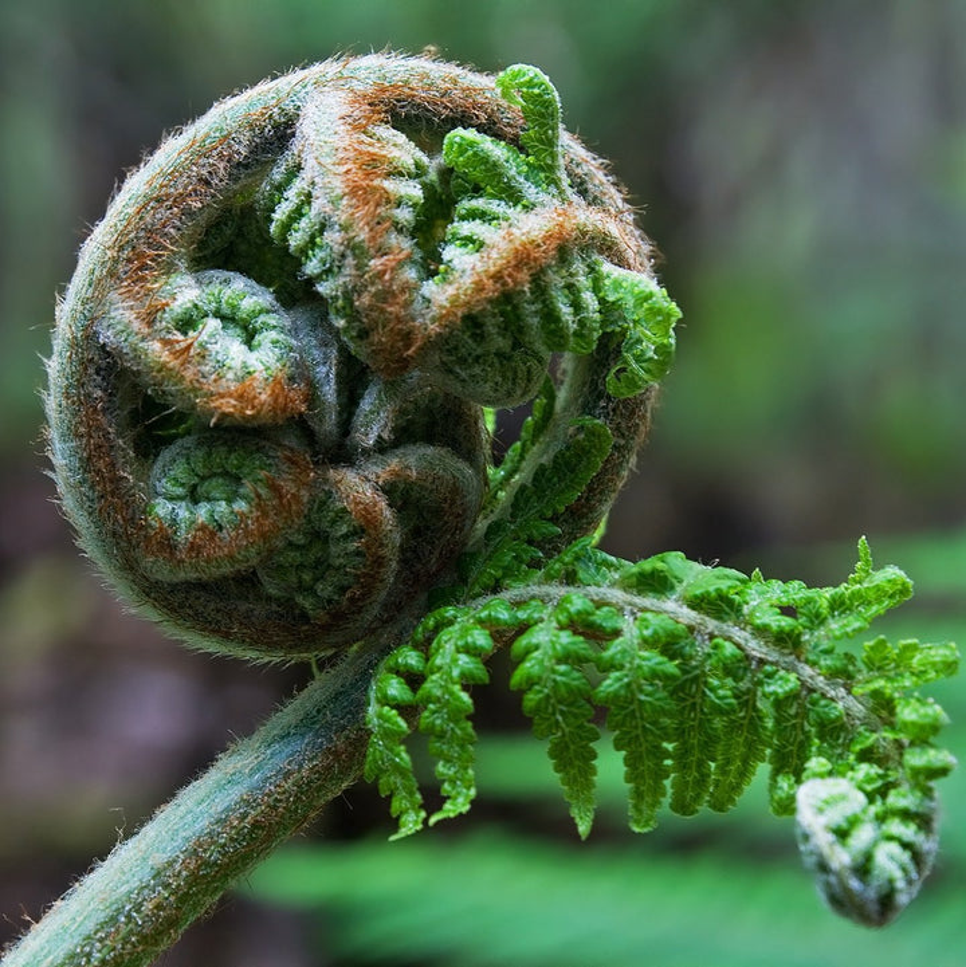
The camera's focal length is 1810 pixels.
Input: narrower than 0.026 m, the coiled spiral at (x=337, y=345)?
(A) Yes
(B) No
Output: (B) No
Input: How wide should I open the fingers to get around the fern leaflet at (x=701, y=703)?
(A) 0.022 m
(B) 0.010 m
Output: (A) 0.022 m
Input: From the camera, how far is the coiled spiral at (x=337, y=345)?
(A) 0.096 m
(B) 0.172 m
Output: (B) 0.172 m
